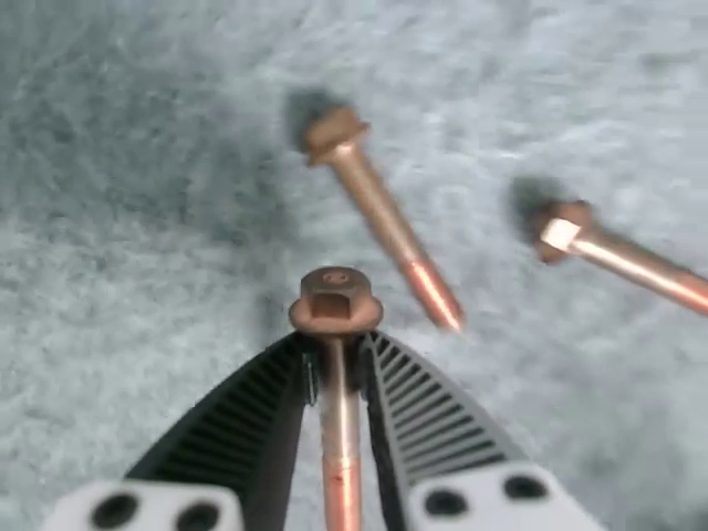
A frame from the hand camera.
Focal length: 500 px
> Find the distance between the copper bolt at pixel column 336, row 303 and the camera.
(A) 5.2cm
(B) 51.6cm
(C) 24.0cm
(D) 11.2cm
(D) 11.2cm
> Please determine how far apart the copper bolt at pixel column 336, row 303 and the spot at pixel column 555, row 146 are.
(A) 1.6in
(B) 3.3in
(B) 3.3in
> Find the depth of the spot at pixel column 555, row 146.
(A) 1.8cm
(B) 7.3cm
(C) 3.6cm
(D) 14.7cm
(D) 14.7cm
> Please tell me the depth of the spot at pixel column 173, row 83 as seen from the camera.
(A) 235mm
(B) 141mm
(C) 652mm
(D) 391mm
(B) 141mm
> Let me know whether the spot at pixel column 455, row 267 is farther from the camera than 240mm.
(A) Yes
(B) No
(B) No
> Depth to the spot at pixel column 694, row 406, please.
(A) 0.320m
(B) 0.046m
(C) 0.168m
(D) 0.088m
(C) 0.168m
